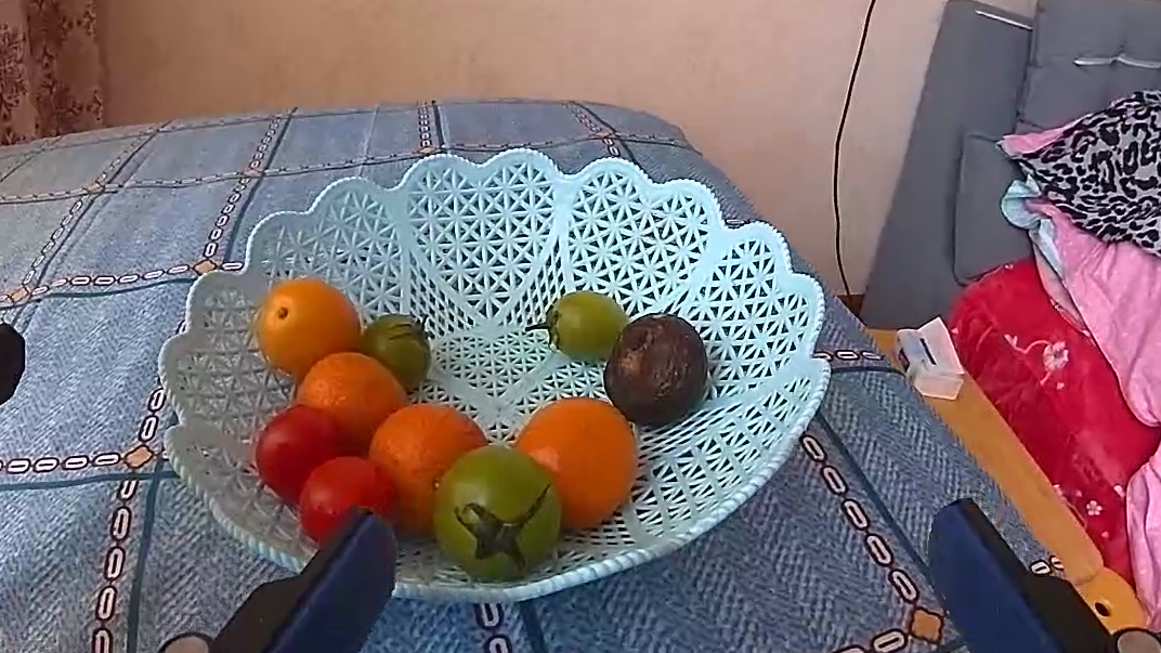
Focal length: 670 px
[request] Measure the straight-line distance from the dark brown round fruit located at <659, 369> to the pale blue lattice basket located at <472, 247>. Use centimeters. Answer in a sentence.
[reply] The dark brown round fruit located at <659, 369> and the pale blue lattice basket located at <472, 247> sit about 11.9 cm from each other.
[request] Any idea how wide the dark brown round fruit is in centimeters? Answer in a sentence.
[reply] The width across the dark brown round fruit works out to 3.7 cm.
[request] Which one is closer to the lens, the pale blue lattice basket or the dark brown round fruit, in this image? Answer in a sentence.
[reply] In the comparison between the pale blue lattice basket and the dark brown round fruit, the closer to the camera is the dark brown round fruit.
